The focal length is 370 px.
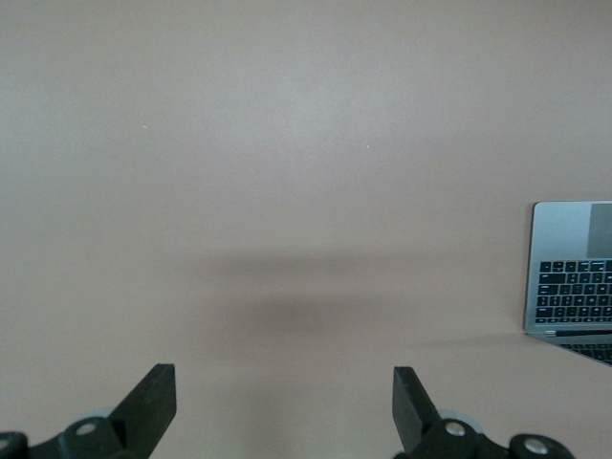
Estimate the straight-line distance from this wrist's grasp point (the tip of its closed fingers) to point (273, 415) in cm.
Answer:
51.1

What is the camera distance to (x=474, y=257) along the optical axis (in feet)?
1.865

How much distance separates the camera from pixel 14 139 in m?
0.546

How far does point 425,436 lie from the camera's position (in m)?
0.105

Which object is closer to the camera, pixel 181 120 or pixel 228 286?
pixel 181 120

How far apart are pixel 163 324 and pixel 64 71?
403 mm

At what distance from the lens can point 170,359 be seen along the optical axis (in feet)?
1.965

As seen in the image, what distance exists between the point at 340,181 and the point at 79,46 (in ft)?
1.383

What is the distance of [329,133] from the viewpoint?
0.541 meters

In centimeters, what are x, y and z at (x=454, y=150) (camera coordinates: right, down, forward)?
(21.5, -12.2, 54.4)

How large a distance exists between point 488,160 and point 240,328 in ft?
1.502

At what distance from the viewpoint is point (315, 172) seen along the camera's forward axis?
1.806 feet

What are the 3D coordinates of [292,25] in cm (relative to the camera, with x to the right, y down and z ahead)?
(-2.4, -29.4, 51.8)

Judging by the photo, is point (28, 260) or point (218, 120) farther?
point (28, 260)

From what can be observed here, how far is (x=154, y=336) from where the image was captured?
593 mm

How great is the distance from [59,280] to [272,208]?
356 mm

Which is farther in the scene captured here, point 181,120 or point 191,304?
point 191,304

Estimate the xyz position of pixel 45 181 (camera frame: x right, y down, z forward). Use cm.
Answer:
(-39.9, -8.0, 55.6)

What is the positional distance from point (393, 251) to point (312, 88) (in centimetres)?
27.0

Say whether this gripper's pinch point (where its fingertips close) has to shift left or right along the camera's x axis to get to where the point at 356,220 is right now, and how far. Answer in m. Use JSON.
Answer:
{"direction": "right", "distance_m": 0.082}

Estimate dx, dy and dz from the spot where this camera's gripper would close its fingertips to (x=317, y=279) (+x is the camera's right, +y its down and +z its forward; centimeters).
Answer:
(2.4, 0.9, 41.2)

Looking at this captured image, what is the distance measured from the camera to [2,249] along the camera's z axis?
1.879 ft

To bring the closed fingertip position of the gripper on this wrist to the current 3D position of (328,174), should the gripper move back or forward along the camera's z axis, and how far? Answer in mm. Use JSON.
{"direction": "forward", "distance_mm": 386}

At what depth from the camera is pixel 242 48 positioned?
20.62 inches

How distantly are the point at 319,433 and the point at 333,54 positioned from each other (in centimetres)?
59.7
